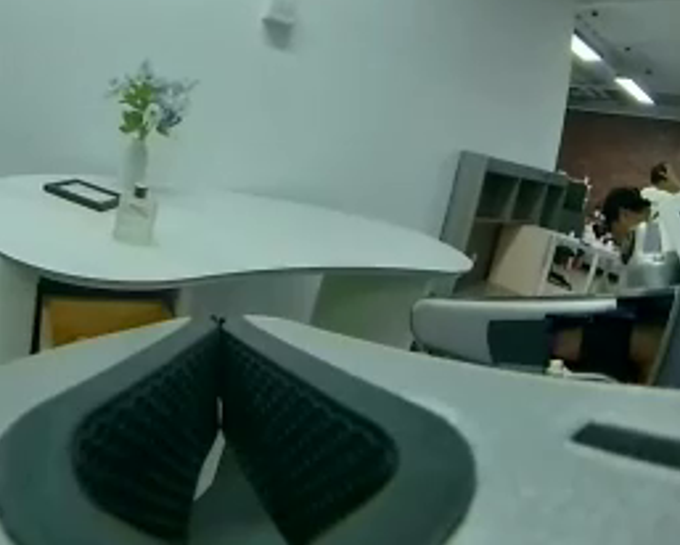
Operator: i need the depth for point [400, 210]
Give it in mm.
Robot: Around 1654 millimeters.
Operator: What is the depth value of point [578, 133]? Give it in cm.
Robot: It's roughly 503.0 centimeters from the lens.
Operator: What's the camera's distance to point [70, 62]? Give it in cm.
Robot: 74.4 centimeters or so.
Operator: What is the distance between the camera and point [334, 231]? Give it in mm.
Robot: Somewhere near 1053 millimeters.
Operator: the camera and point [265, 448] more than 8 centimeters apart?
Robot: Yes
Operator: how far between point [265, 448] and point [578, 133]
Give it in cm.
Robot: About 610.1 centimeters, straight-line.
